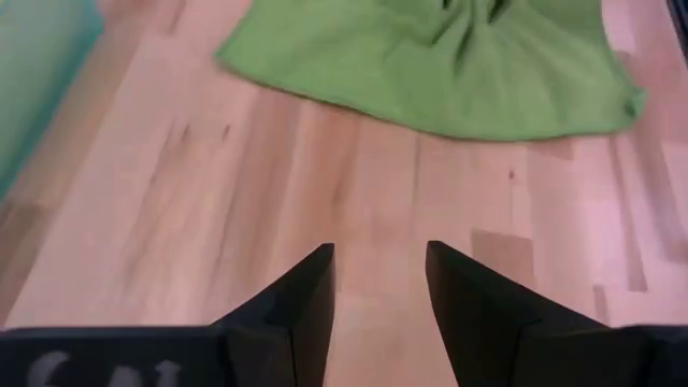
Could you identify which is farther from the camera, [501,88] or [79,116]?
[501,88]

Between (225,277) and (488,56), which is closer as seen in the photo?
(225,277)

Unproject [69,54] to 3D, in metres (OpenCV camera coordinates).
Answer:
(-0.194, -0.100, 0.240)

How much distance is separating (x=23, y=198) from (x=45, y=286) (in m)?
0.060

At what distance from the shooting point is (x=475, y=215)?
25.6 centimetres

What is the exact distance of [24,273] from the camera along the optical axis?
0.643 feet

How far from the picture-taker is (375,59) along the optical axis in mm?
288

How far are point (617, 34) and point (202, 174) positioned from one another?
0.439 metres

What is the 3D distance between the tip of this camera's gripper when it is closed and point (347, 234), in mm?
126

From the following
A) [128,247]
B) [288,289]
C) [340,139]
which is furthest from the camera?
[340,139]

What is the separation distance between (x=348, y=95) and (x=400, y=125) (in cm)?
4.7

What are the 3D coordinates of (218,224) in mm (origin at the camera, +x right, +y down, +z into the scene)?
(-83, 18, 224)

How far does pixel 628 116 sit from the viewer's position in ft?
1.034

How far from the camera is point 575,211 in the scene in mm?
270

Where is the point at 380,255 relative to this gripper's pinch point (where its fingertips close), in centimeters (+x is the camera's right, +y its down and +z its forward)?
(1.2, 2.0, 12.3)

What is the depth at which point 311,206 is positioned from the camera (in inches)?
9.39

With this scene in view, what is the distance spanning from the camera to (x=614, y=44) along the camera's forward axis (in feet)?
1.183

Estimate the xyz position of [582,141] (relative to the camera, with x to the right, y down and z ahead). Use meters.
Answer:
(0.204, -0.048, 0.299)

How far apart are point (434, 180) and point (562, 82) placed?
0.556 ft

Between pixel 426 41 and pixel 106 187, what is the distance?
0.887 feet

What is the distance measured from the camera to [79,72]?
0.252m

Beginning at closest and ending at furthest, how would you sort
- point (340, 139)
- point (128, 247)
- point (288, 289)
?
1. point (288, 289)
2. point (128, 247)
3. point (340, 139)

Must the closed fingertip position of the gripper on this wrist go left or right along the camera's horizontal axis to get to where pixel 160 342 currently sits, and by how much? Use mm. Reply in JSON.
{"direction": "left", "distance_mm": 29}

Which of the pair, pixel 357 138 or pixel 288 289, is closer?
pixel 288 289

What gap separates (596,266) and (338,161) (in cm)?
20.5

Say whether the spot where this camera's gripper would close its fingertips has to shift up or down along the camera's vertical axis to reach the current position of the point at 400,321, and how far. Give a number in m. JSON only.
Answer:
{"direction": "down", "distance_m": 0.059}

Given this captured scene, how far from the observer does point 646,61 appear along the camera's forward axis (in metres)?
0.357
